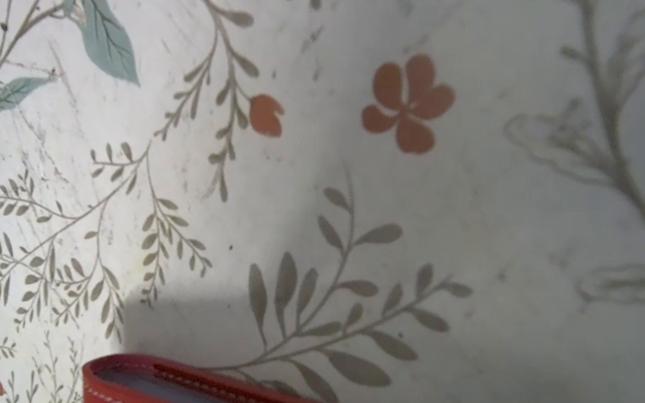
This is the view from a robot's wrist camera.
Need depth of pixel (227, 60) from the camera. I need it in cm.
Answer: about 10.8 centimeters
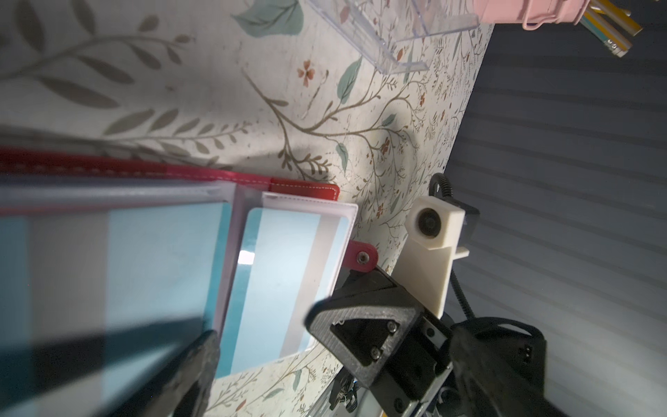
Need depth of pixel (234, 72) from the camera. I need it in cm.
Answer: about 8.4 centimeters
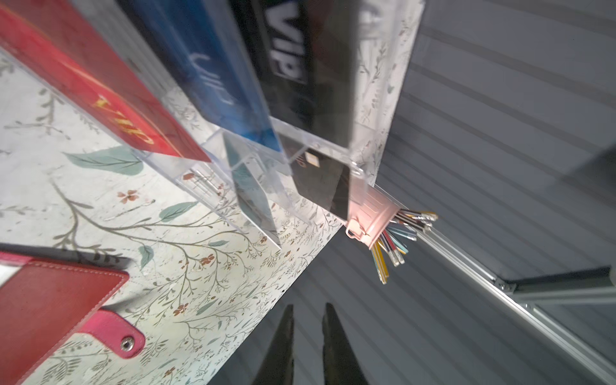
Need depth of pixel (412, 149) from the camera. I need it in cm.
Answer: about 51.6 centimeters
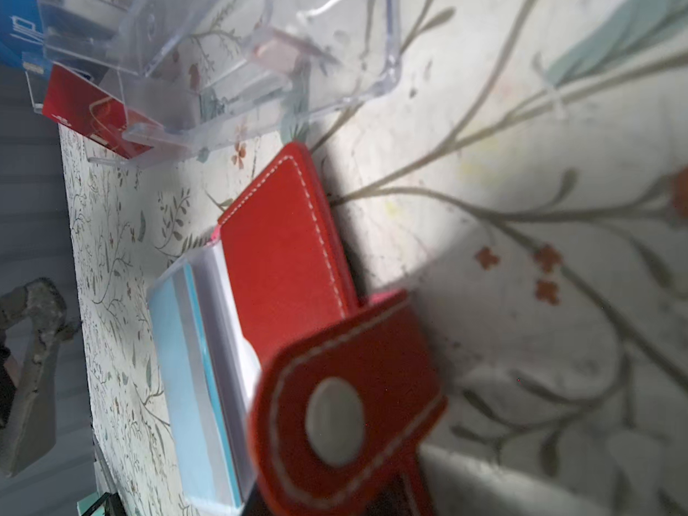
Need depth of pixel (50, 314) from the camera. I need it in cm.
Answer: about 12.9 centimeters
